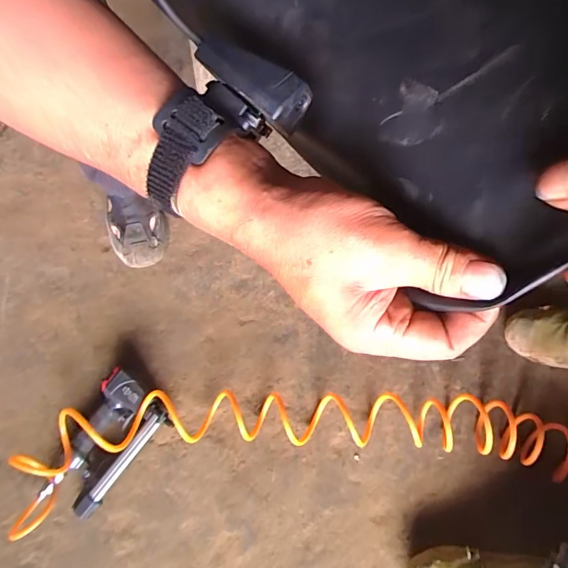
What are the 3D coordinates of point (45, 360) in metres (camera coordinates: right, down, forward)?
(-0.440, 0.141, 0.777)

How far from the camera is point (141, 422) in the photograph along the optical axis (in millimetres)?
701

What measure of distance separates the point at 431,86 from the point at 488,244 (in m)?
0.091

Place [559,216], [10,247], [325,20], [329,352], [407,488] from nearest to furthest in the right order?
[559,216] → [325,20] → [407,488] → [329,352] → [10,247]

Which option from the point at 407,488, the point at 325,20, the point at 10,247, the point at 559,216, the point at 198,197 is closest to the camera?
the point at 559,216

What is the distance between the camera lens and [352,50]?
0.807 ft

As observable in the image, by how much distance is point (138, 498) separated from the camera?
0.695m

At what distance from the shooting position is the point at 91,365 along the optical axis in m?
0.774

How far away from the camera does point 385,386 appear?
0.739 metres

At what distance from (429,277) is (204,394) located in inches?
24.38

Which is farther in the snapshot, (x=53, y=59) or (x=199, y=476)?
(x=199, y=476)

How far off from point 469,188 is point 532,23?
0.083 m

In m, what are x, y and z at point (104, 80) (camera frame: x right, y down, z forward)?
(-0.096, -0.109, 0.225)

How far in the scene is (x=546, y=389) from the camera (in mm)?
722

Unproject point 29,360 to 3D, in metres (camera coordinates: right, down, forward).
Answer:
(-0.471, 0.142, 0.777)

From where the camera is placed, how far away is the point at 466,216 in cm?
21.1

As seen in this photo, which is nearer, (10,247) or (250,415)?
(250,415)

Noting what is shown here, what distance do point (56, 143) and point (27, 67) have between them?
4.1cm

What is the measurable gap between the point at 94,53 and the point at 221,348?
1.981 ft

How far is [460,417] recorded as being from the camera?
71.5 cm

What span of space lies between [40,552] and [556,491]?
1.003m

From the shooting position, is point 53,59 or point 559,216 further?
point 53,59

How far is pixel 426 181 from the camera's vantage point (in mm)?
224
